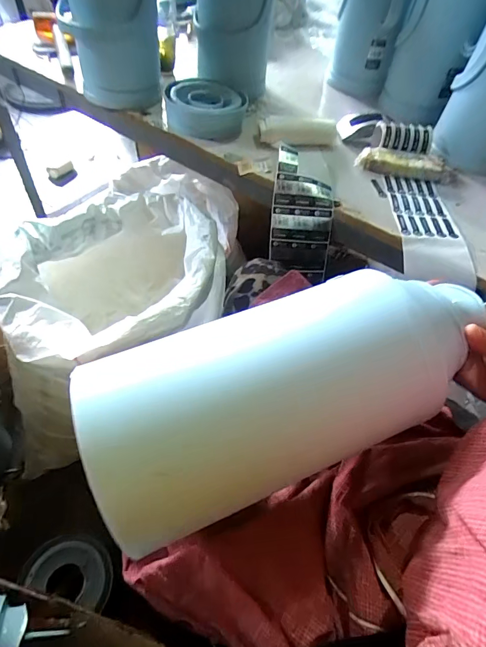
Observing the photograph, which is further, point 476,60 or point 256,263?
point 476,60

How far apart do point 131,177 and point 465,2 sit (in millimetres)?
840

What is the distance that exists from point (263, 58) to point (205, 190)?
389 mm

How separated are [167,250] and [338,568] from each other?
581 mm

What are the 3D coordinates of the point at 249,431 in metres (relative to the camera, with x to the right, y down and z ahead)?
(0.005, 0.082, 0.285)

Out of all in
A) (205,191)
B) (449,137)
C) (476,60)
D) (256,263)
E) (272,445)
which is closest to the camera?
(272,445)

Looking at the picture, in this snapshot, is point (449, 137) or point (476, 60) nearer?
point (476, 60)

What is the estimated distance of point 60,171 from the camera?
1530mm

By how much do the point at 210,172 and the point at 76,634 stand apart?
771mm

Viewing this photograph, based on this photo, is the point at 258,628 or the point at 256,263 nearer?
the point at 258,628

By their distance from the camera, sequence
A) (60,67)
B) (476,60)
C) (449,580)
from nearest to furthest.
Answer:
(449,580), (476,60), (60,67)

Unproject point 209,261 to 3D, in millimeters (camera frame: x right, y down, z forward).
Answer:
(-55, -101, 616)

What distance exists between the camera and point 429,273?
22.49 inches

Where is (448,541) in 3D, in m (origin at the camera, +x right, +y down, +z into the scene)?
(0.132, 0.140, 0.243)

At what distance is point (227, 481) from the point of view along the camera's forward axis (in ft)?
0.937

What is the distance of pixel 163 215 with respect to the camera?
0.715 m

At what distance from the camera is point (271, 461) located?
29.3 centimetres

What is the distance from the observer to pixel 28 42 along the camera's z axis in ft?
2.841

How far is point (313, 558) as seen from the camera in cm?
36.5

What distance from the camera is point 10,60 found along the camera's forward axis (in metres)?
0.827

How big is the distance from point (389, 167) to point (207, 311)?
41.8cm

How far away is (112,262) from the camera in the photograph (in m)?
0.712

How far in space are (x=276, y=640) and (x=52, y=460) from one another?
623mm
